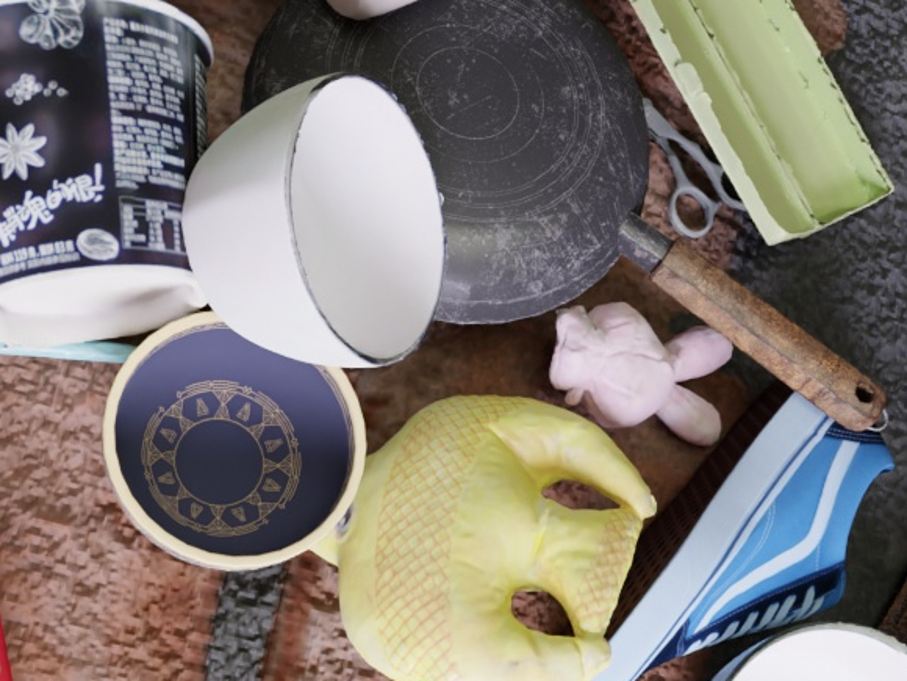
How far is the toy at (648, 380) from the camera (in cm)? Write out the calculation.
Opposite edges: (555, 320), (731, 357)
True size ≈ 9.1 cm
Size in the image = √((731 - 555)² + (357 - 320)²) = 180 px
Focal length ≈ 1430 px
Distance from the camera = focal length · true size / size in the image = 1430 · 9.1 / 180 = 72.3 cm
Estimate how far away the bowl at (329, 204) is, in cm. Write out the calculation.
Opposite edges: (318, 77), (318, 366)
True size ≈ 11.8 cm
Size in the image = 366 - 77 = 289 px
Distance from the camera = focal length · true size / size in the image = 1430 · 11.8 / 289 = 58.4 cm
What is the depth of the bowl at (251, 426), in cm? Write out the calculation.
Opposite edges: (103, 441), (367, 441)
True size ≈ 11.8 cm
Size in the image = 367 - 103 = 264 px
Distance from the camera = focal length · true size / size in the image = 1430 · 11.8 / 264 = 63.9 cm
